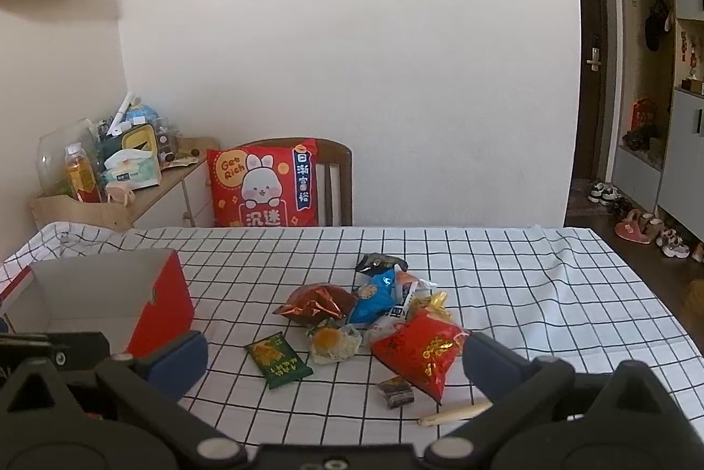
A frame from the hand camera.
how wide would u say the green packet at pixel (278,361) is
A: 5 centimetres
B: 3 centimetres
A: 5 centimetres
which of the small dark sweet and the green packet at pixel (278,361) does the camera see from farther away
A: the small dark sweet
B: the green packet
B: the green packet
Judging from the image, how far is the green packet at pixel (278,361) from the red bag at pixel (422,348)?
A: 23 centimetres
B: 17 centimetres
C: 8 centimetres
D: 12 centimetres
B: 17 centimetres
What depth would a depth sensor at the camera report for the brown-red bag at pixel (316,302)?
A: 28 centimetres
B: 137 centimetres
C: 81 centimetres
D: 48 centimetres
D: 48 centimetres
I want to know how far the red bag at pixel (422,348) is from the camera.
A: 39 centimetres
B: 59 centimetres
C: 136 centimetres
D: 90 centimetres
A: 39 centimetres
